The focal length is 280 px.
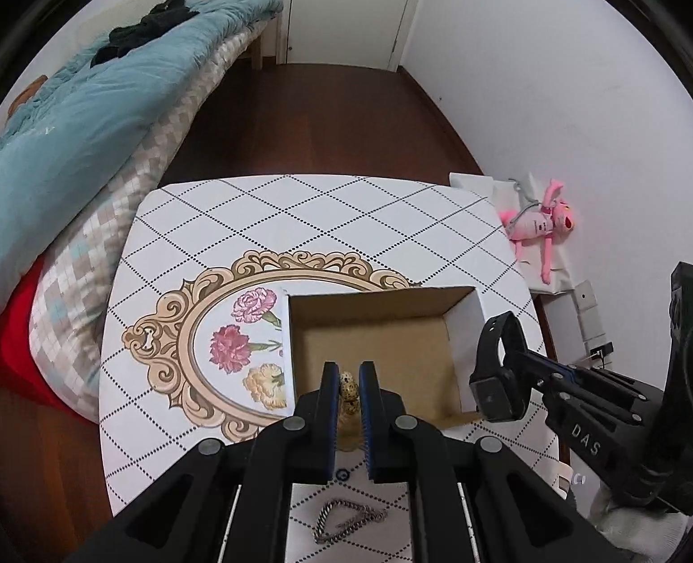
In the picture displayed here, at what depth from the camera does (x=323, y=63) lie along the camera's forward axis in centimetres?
160.7

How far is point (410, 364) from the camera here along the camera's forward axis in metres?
0.27

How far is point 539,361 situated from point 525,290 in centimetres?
23.7

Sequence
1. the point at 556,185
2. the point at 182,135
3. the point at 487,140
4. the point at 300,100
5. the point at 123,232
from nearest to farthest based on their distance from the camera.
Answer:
the point at 123,232 → the point at 182,135 → the point at 556,185 → the point at 487,140 → the point at 300,100

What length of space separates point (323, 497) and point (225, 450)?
0.677 ft

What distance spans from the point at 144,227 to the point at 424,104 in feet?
5.78

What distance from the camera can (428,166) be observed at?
3.741 feet

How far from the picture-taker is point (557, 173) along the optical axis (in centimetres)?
65.2

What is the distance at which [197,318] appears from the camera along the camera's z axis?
25.5 centimetres

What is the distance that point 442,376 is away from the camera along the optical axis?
10.46 inches

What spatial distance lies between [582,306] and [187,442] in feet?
3.17

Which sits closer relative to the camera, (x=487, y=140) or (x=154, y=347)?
(x=154, y=347)

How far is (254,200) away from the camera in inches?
13.16

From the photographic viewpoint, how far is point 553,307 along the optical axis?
732mm

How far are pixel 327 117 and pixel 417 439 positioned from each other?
1.44 m

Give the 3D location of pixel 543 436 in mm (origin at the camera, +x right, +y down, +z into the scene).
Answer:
(258, 196, 245)

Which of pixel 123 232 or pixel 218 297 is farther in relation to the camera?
pixel 123 232

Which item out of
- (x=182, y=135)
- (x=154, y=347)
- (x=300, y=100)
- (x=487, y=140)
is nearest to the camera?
(x=154, y=347)

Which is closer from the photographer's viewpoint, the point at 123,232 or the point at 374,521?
the point at 374,521

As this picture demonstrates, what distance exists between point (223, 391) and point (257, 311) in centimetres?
8.8

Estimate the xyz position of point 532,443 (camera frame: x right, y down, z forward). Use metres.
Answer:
(0.234, 0.198, 0.240)

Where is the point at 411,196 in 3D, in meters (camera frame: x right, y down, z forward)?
(0.094, -0.125, 0.380)

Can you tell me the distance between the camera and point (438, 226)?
0.36m
